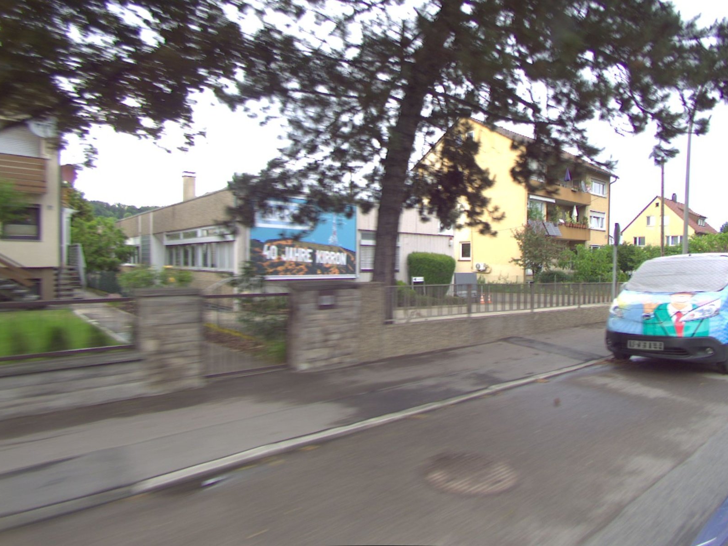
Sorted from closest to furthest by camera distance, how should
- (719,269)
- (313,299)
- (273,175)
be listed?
(313,299), (719,269), (273,175)

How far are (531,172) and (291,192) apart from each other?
5477 millimetres

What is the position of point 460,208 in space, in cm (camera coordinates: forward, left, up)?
(1231, -267, 171)

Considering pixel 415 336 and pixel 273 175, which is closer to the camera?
pixel 415 336

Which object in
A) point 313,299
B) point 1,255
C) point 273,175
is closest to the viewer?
point 313,299

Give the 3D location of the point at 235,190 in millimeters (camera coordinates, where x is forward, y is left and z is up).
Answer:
(9109, 2540, 1575)

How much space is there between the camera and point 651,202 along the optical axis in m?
61.0

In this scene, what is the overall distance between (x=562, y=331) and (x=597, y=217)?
3243 centimetres

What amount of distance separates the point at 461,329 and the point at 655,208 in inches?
2599

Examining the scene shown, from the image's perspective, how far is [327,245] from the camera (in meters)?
19.4

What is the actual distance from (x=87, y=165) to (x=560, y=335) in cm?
1081

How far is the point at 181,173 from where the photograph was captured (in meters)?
31.2

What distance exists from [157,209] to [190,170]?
6265mm

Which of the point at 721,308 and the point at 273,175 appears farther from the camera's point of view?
the point at 273,175

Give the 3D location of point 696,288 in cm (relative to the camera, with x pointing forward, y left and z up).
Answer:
(685, -521, -24)

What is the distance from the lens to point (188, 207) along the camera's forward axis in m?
21.4

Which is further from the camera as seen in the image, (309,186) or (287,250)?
(287,250)

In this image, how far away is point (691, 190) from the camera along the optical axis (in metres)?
15.4

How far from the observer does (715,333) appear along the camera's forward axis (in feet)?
20.3

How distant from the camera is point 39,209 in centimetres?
1634

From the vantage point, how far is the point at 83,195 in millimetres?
33948

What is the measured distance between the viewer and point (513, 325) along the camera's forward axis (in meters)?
9.26

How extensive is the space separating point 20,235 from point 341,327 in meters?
15.1
